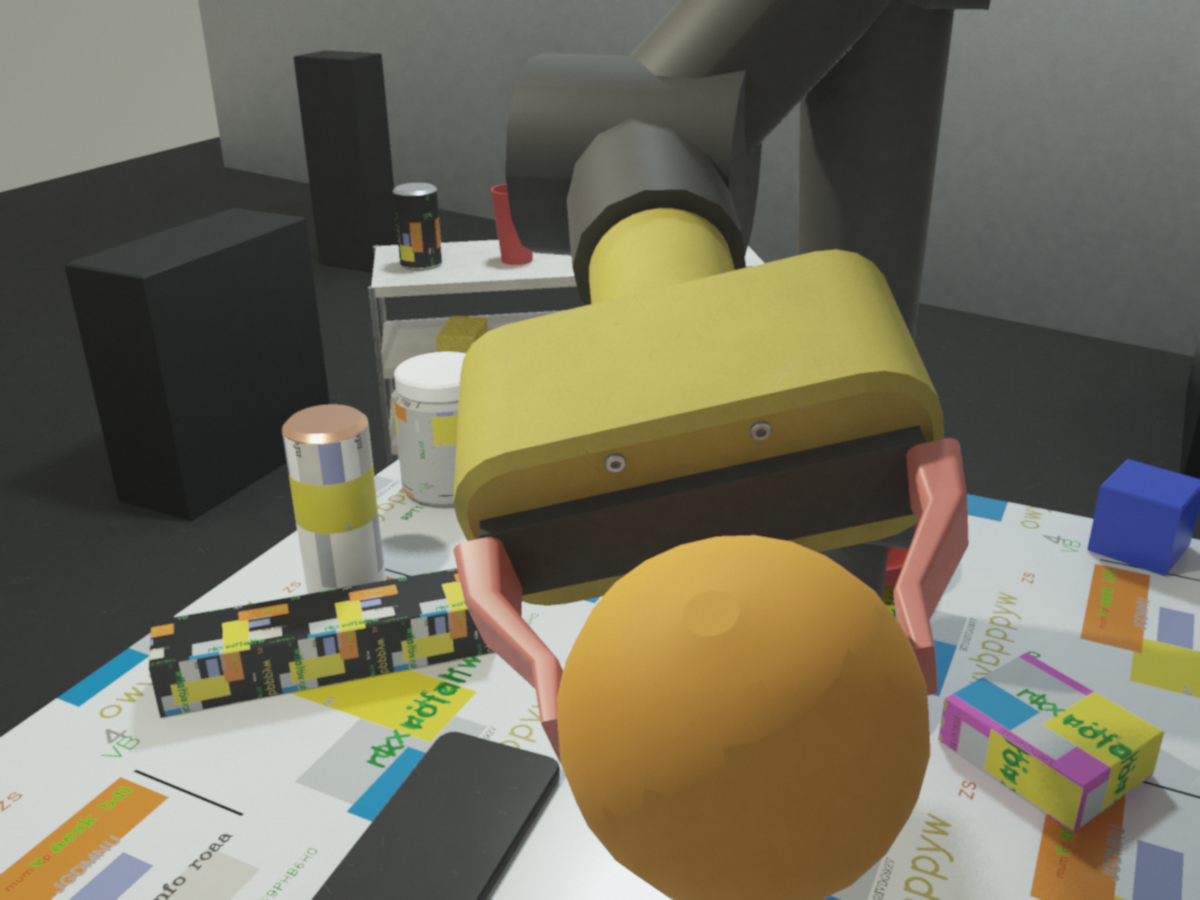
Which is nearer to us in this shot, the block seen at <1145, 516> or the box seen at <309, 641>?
The box.

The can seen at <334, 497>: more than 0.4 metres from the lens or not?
Yes.

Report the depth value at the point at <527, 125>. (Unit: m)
0.379 metres.

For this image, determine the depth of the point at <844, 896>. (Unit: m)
0.540 metres.

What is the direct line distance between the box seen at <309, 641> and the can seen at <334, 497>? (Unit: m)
0.093 metres.

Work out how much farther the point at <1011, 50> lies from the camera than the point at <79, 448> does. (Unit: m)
0.435 metres.

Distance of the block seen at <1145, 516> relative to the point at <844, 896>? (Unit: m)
0.389 metres.

